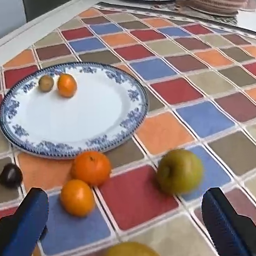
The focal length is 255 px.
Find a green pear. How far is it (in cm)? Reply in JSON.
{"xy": [180, 170], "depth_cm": 23.8}
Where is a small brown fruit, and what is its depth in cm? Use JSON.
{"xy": [46, 84], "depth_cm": 37.8}
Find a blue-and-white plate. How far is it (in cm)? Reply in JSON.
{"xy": [133, 101], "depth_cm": 36.4}
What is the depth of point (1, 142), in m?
0.309
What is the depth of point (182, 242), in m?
0.219
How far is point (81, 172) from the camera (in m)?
0.250
